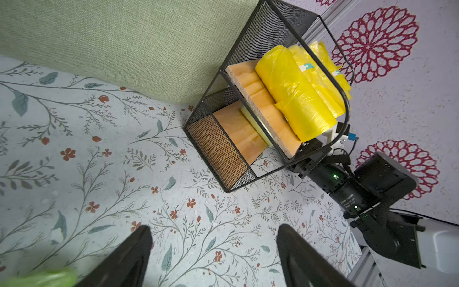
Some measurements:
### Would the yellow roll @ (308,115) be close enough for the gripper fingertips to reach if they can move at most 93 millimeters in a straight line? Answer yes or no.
No

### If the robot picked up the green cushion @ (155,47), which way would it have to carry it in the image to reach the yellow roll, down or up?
Down

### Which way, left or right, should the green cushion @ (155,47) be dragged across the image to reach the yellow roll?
Right

